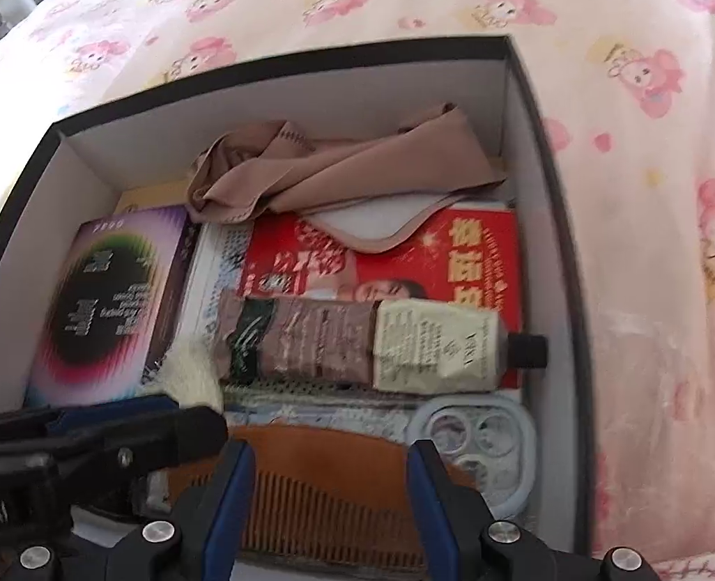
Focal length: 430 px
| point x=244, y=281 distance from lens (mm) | 218 |
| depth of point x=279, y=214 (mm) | 230 |
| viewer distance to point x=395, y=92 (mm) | 215 |
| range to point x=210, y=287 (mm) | 222 |
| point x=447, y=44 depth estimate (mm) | 187 |
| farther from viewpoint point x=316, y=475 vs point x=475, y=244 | point x=475, y=244 |
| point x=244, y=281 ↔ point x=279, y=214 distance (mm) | 42 |
